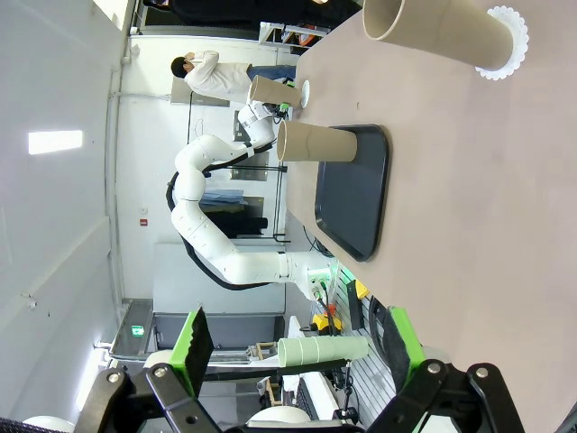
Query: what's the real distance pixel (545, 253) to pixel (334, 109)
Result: ~0.655 m
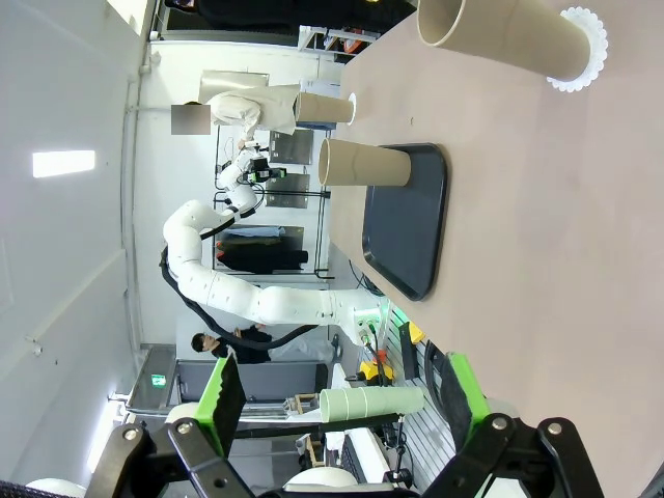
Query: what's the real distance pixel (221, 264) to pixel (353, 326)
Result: ~3.432 m
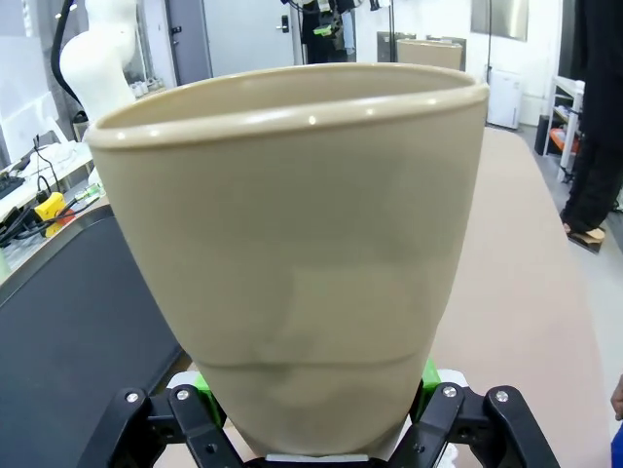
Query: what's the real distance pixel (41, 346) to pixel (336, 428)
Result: ~0.273 m
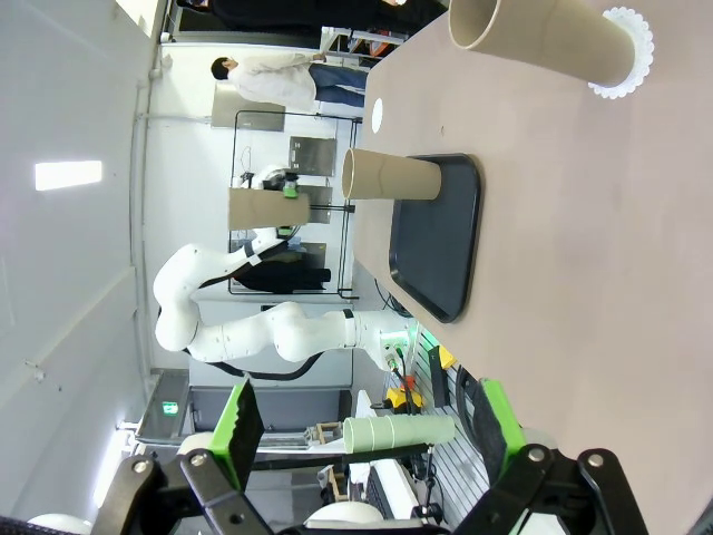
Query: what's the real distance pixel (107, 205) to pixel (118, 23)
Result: ~1.644 m
